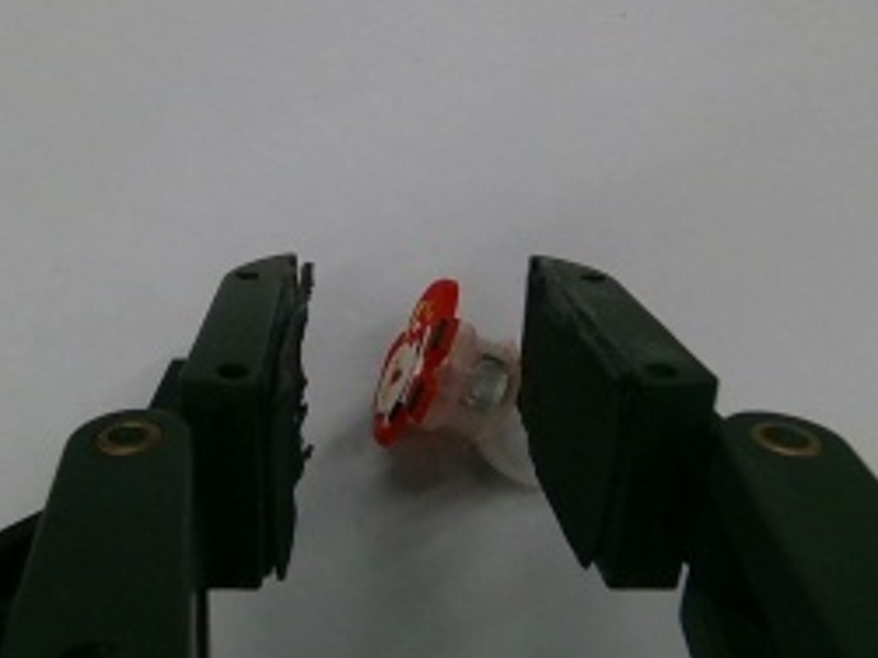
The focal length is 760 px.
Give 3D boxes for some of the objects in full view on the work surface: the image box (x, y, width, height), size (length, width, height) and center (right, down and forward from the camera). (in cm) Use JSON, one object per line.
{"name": "red and clear plastic toy", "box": [374, 280, 165, 206], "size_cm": [2.5, 2.0, 1.8], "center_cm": [0.4, 0.8, 11.2]}

